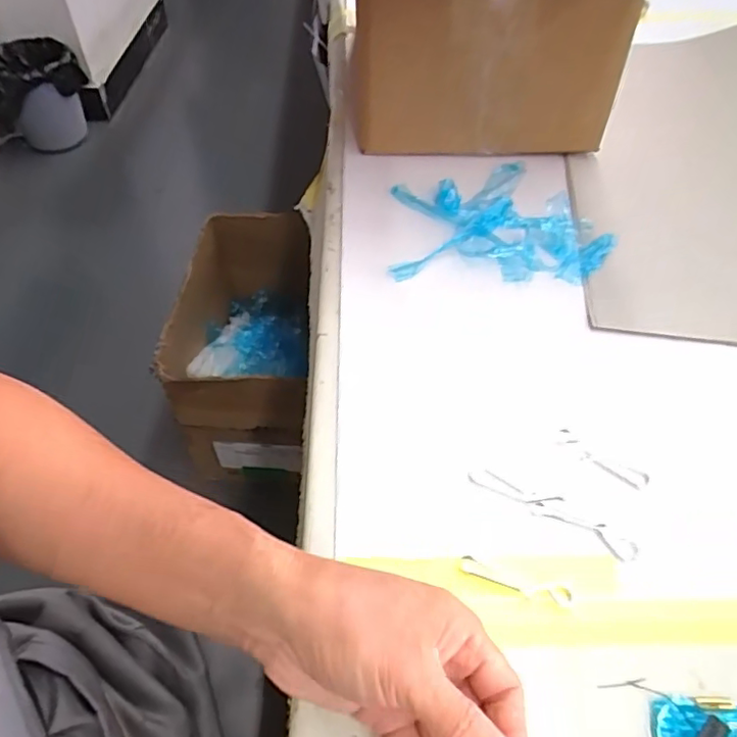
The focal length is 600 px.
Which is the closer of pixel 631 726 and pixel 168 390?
pixel 631 726

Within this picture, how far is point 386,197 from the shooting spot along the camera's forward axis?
23.19 inches

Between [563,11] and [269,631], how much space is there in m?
0.545

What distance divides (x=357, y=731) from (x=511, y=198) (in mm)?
469

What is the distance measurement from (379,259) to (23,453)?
1.052ft

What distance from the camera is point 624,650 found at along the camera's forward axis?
0.321 meters

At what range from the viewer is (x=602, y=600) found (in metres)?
0.337

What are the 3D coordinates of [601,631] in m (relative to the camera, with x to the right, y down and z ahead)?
(0.128, 0.144, 0.327)

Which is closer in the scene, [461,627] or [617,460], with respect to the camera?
[461,627]

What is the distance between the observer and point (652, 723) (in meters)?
0.297

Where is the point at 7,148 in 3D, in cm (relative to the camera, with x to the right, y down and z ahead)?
(-124.4, -75.9, 205.5)

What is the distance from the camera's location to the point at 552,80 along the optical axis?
573mm

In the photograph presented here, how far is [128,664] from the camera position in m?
0.386

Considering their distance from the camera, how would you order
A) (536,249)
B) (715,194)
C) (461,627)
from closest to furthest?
(461,627) < (536,249) < (715,194)

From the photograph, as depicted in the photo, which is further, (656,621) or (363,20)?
(363,20)

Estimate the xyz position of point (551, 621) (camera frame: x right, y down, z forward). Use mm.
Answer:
(101, 140, 330)

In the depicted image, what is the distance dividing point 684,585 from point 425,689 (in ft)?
0.641

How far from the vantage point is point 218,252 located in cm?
125.9

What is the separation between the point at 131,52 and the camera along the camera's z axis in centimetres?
240.4

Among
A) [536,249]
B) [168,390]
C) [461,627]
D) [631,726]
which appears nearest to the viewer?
[461,627]

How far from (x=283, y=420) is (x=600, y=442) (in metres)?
0.721

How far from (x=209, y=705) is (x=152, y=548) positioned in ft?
0.628

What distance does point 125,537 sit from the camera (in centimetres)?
27.2
